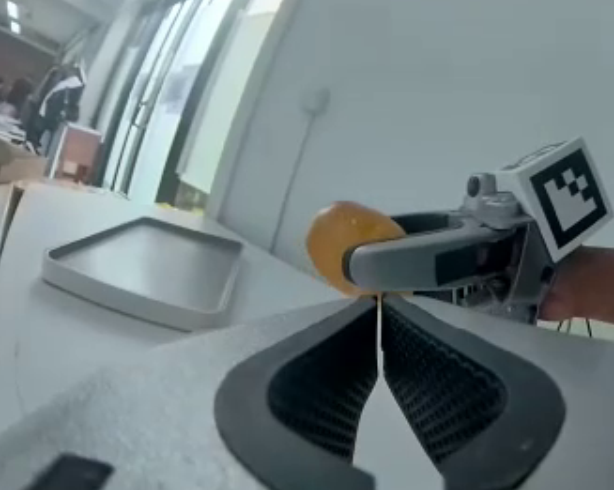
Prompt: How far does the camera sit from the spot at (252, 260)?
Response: 76.2 cm

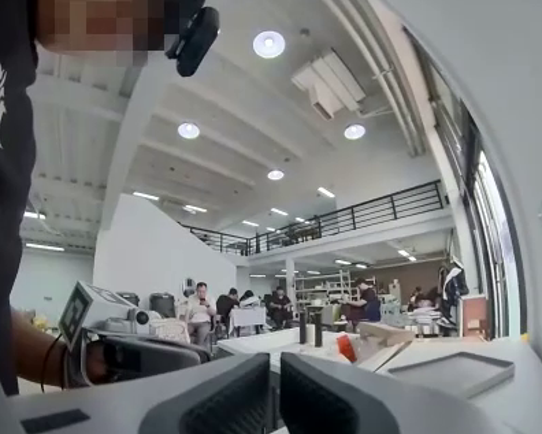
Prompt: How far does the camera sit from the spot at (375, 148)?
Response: 595.4 cm

